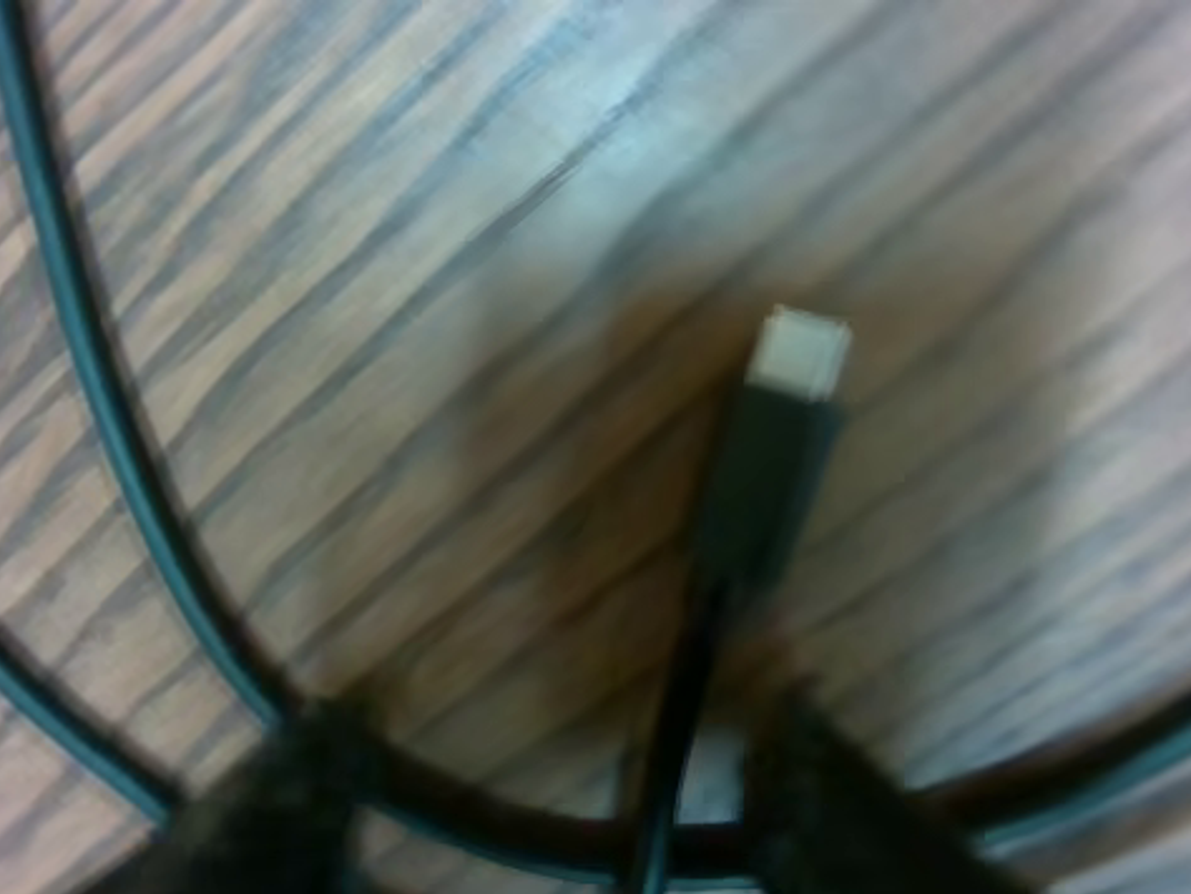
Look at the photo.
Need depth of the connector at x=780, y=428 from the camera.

8.3 cm.

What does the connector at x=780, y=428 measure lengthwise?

3.0 cm.

